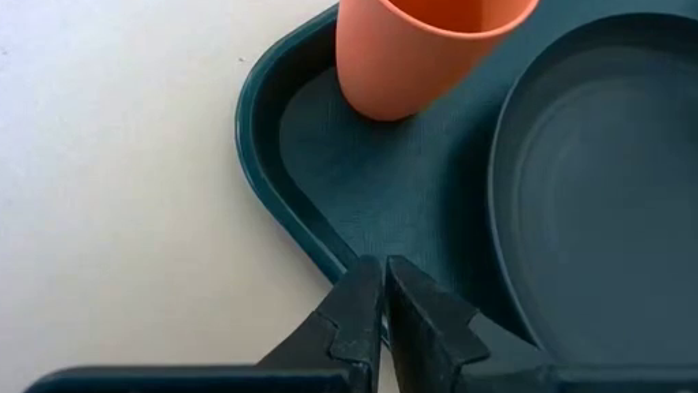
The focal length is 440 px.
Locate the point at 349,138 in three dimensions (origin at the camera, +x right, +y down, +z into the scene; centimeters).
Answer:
(0.0, -3.4, 25.7)

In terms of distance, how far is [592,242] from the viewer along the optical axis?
0.895 feet

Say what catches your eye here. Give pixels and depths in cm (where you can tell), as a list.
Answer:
- tray (261, 180): 22.5 cm
- cup (439, 22)
- plate (641, 206): 28.8 cm

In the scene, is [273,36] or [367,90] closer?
[367,90]

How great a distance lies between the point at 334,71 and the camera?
26.6 cm

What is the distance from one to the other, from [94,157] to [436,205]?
0.192 meters

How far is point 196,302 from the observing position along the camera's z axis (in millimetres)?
228

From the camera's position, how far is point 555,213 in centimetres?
27.2

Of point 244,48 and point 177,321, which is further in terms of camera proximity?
point 244,48

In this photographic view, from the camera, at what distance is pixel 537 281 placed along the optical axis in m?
0.255

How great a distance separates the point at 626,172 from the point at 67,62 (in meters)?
0.353

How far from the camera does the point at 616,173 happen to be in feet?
0.949

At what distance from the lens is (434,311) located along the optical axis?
7.4cm

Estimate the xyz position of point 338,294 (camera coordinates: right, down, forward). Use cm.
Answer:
(-0.2, 1.8, 8.1)

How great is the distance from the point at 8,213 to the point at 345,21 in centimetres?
19.5

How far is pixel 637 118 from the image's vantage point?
295mm

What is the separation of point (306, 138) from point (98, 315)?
141 millimetres
